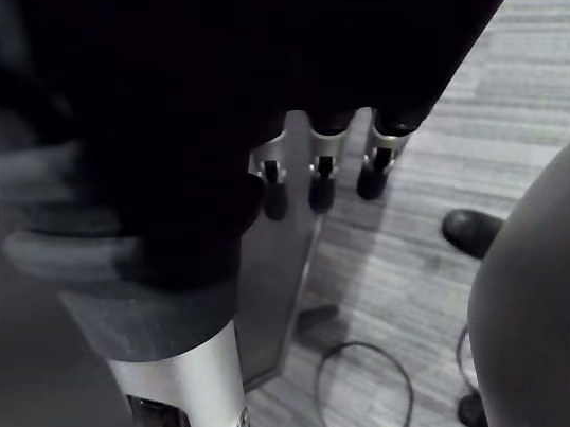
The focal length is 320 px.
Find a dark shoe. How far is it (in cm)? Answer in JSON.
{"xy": [470, 230], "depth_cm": 52.4}
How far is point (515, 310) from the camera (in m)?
0.126
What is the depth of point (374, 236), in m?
0.618
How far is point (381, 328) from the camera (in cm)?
60.8
